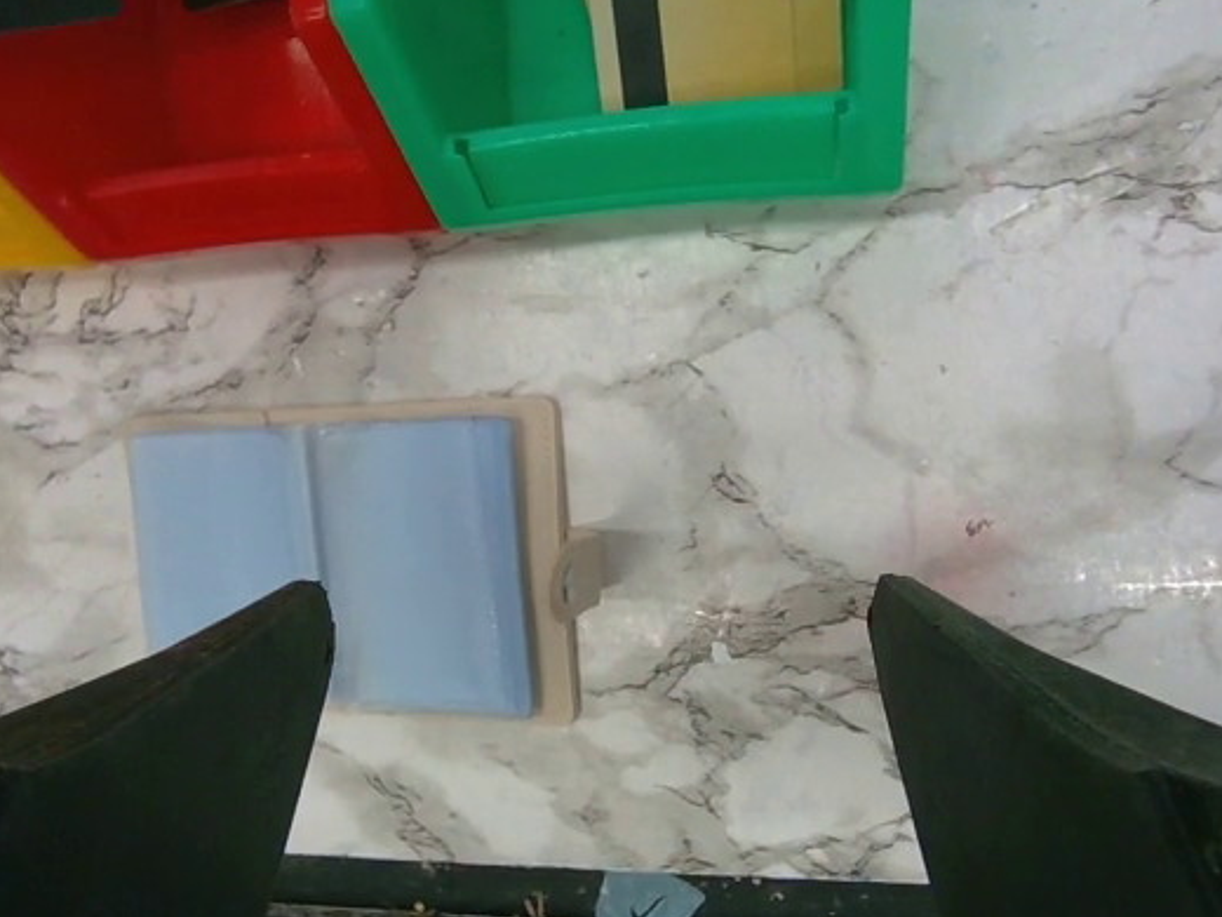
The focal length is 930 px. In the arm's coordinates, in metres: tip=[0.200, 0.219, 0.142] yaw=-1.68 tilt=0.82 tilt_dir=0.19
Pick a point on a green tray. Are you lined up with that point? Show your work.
Green tray: pixel (459, 12)
Going straight down, the gripper lands at: (742, 506)
Gap right in the picture ≈ -0.066 m
Gap up in the picture ≈ 0.132 m
Picture right, in the arm's axes = (cos(yaw), sin(yaw)) = (cos(-1.68), sin(-1.68)) = (-0.109, -0.994)
Picture up, in the arm's axes = (-sin(yaw), cos(yaw)) = (0.994, -0.109)
Move = gap right × picture right + gap up × picture up = -0.066 × (-0.109, -0.994) + 0.132 × (0.994, -0.109) = (0.138, 0.051) m
Target = tip + move = (0.200, 0.219) + (0.138, 0.051) = (0.338, 0.270) m
Distance to move = √(0.138² + 0.051²) = 0.147 m
Lined up (within 0.02 m)? 0.147 ≥ 0.02, so no
